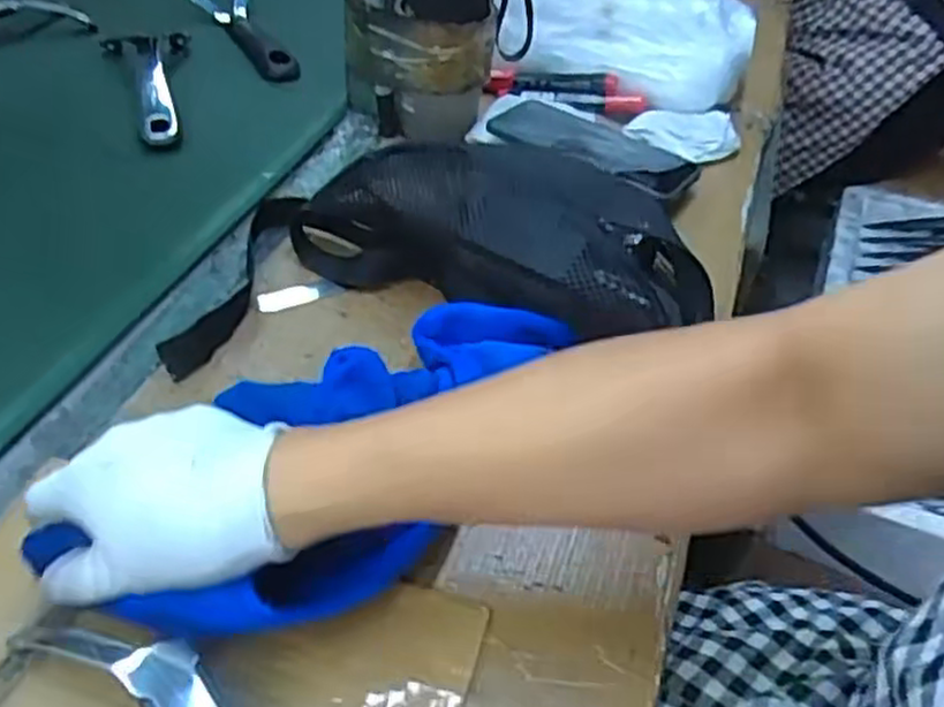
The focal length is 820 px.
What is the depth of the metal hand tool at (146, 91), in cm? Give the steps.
Edges: (150, 35), (150, 149)
Actual size across the line of sight ≈ 10.7 cm
Apparent size = 149 − 35 = 114 px
Distance = focal length × actual size ÷ apparent size = 820 × 10.7 ÷ 114 = 77.0 cm
